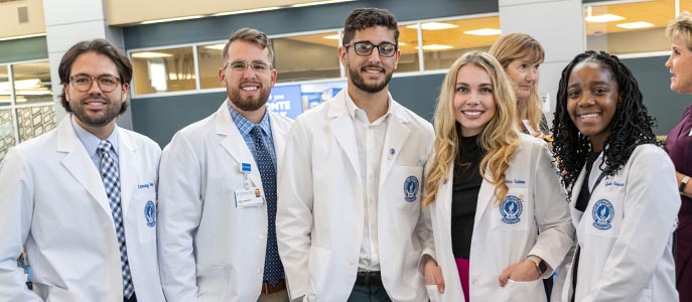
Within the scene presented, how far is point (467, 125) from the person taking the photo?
2.96 meters

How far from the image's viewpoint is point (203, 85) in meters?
14.7

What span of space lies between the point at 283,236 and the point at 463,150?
3.33 feet

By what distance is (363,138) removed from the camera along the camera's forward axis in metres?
3.19

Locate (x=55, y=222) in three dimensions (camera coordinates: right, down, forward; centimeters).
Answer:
(-137, 34, 284)

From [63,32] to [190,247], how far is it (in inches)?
532

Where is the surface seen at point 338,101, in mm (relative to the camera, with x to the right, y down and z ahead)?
(-38, -268, 3242)

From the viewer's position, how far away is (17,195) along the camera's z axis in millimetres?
2773

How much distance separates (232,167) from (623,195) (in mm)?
1954

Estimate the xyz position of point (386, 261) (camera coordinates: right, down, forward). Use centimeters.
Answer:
(20, 55, 299)

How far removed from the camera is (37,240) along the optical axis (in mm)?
2846

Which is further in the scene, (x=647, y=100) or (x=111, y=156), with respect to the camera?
(x=647, y=100)

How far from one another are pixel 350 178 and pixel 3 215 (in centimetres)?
163

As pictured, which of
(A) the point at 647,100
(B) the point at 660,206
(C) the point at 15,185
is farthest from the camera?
(A) the point at 647,100

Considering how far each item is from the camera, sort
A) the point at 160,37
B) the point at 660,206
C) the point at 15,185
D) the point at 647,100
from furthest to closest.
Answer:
the point at 160,37 → the point at 647,100 → the point at 15,185 → the point at 660,206

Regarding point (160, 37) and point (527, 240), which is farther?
point (160, 37)

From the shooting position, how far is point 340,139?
3.11 m

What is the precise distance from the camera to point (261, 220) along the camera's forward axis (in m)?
3.29

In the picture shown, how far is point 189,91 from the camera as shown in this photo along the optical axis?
578 inches

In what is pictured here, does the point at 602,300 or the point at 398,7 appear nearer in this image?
the point at 602,300

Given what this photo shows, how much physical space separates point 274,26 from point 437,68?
388 cm

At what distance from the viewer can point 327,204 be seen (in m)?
3.04

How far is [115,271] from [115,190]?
401mm
